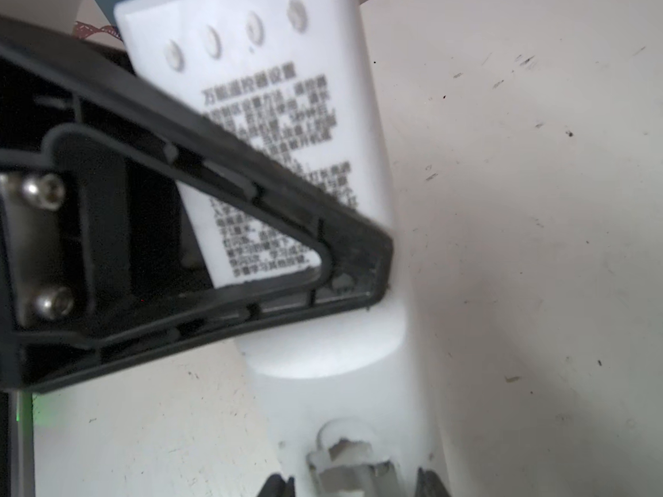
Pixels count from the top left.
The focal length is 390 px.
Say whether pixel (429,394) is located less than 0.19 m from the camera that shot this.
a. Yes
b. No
a.
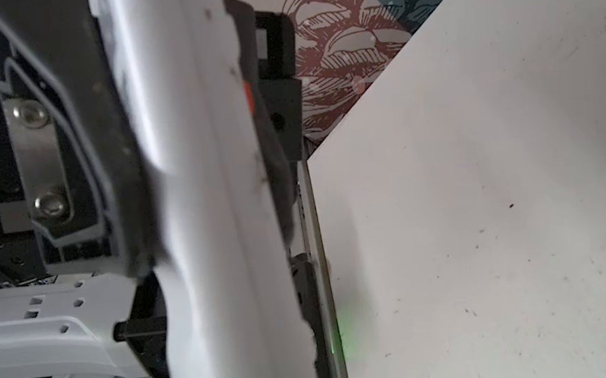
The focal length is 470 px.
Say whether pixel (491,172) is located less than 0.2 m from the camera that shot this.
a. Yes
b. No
b.
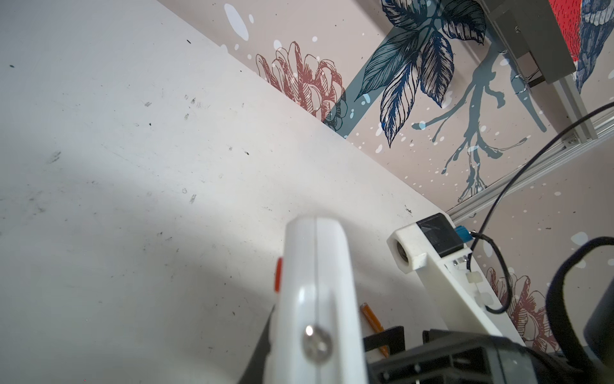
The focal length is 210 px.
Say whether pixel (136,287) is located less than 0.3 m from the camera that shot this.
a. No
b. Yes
b.
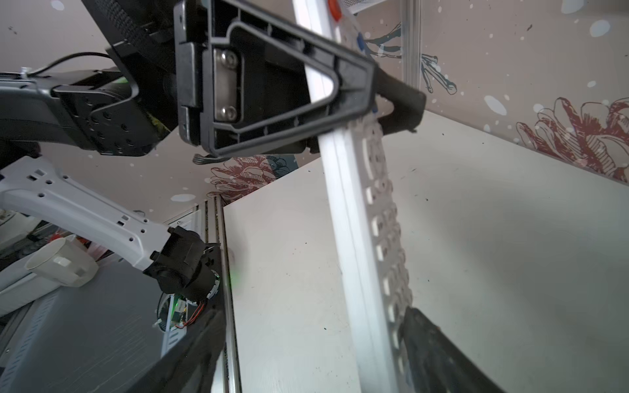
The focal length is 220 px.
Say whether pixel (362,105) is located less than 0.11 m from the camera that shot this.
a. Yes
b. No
a.
